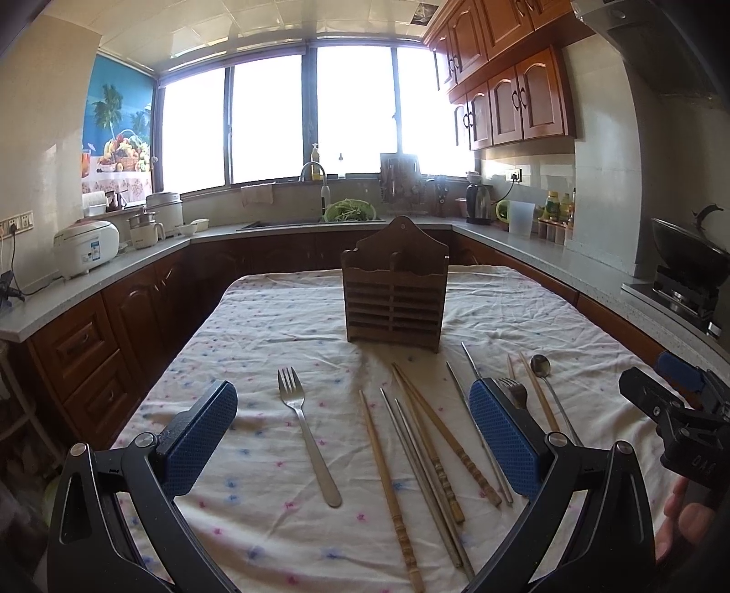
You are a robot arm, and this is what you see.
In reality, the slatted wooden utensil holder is 6 inches wide.
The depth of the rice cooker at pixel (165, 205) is 58 inches.
